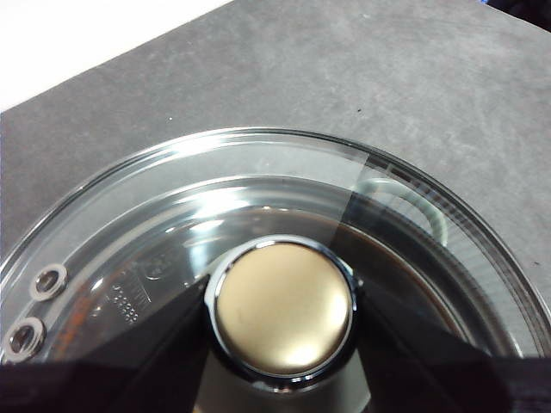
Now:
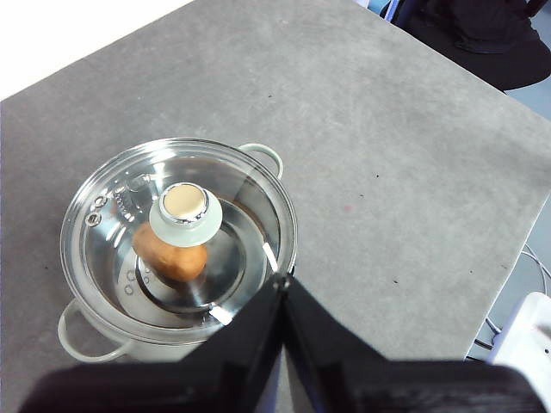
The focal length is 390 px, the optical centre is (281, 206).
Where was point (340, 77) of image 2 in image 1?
[457, 82]
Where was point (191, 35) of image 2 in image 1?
[242, 35]
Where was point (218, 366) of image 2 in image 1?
on the gripper
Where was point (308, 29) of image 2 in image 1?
[399, 23]
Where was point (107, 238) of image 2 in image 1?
hidden
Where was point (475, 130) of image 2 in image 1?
out of view
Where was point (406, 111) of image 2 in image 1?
out of view
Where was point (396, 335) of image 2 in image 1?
out of view
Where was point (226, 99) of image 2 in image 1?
[297, 116]
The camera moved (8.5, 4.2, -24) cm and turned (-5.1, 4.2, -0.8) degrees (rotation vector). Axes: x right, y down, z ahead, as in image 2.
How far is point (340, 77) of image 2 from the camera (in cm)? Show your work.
Match in image 1: (457, 82)
Lens distortion: small
Corrected for the turn = (457, 82) rotated by (5.1, -4.2, 0.8) degrees = (431, 49)
Shift in x = 431 - 340 = 91 px
Pixels from centre = 431 - 281 = 150 px
Depth = (focal length · move right - pixels from centre · move ahead) / shift = (390 · 8.5 - 150 · (-24)) / 91 = (3315 - (-3600)) / 91 = 6915 / 91 = 76.0 cm
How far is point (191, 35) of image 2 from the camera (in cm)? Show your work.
Match in image 1: (242, 35)
Lens distortion: small
Corrected for the turn = (242, 35) rotated by (5.1, -4.2, 0.8) degrees = (213, -11)
Shift in y = -11 - 35 = -46 px
Pixels from centre = -11 - 206 = -217 px
Depth = (focal length · move down - pixels from centre · move ahead) / shift = (390 · 4.2 - (-217) · (-24)) / (-46) = (1638 - 5208) / (-46) = -3570 / (-46) = 77.6 cm
